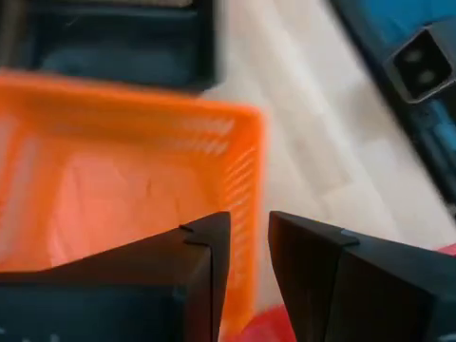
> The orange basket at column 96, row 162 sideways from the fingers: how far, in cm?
9.3 cm to the left.
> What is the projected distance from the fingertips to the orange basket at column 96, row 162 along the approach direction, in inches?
3.8 in.
